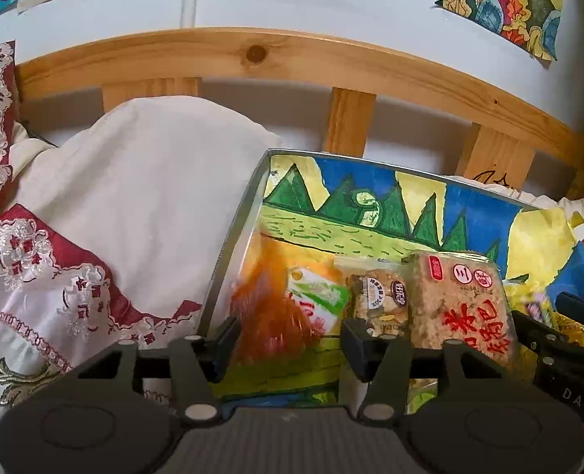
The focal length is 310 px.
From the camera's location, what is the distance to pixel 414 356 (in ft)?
0.290

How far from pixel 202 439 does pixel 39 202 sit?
0.221 metres

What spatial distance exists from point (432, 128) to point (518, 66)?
0.208m

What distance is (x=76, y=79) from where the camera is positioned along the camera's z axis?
0.252 meters

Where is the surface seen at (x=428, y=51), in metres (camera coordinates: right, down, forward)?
(0.177, -0.244, 0.310)

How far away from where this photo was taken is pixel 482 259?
0.632 ft

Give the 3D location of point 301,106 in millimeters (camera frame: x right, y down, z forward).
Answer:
(11, -141, 306)

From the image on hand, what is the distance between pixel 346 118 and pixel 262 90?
0.309 feet

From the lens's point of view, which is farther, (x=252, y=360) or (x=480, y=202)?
(x=480, y=202)

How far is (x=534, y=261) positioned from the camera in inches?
9.63

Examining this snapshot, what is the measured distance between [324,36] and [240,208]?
7.88 inches

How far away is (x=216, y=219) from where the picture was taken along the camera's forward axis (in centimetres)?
25.0

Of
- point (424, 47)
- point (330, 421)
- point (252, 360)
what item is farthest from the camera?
point (424, 47)

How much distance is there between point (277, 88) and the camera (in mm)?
293

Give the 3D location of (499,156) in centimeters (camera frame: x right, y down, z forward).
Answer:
(27.6, -11.1, 32.4)

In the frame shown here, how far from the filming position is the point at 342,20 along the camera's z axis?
0.292m

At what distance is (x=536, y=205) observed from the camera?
10.26 inches

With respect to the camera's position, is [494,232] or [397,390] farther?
[494,232]

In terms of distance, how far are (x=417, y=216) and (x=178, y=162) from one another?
0.722ft

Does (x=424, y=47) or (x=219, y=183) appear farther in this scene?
(x=424, y=47)

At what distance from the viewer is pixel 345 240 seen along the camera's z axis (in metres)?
0.248

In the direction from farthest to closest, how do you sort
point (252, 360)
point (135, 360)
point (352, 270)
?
point (352, 270) > point (252, 360) > point (135, 360)

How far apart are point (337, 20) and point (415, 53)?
10.8 cm
